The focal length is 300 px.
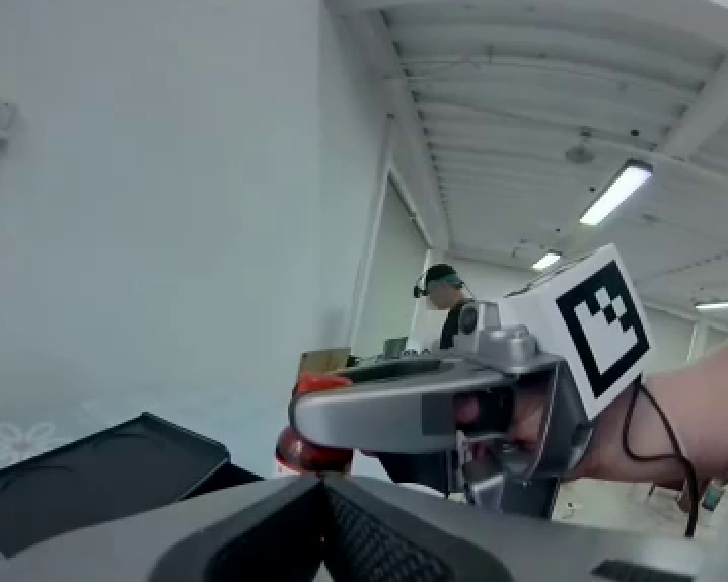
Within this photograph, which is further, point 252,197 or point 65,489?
point 252,197

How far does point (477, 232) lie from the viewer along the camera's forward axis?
14.973 ft

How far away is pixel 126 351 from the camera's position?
63.6cm

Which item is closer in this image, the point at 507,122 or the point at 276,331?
the point at 276,331

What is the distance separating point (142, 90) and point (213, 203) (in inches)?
15.06

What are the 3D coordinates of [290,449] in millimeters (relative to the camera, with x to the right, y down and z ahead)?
(-39, 88, 152)

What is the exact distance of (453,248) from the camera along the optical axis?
4.738 metres

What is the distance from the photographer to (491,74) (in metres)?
1.857

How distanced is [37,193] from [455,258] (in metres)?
4.699

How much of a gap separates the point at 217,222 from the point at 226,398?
565 millimetres

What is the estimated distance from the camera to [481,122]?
2.402 metres

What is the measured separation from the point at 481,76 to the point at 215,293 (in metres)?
2.206

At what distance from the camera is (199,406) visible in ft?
1.815

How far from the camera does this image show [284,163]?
117.6 centimetres

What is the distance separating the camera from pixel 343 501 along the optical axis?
0.284 feet

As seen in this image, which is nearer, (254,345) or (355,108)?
(254,345)

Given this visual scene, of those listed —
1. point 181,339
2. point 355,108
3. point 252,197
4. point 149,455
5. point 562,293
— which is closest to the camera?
point 562,293

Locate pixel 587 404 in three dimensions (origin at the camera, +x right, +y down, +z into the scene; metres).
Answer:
(0.105, 0.049, 0.124)

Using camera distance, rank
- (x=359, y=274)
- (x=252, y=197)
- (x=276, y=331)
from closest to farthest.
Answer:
(x=252, y=197) < (x=276, y=331) < (x=359, y=274)

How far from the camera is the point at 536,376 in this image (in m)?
0.145

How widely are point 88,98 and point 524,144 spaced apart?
9.721 feet

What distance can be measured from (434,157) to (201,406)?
322.1 cm

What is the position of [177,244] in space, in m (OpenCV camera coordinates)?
(-0.516, -0.143, 0.761)
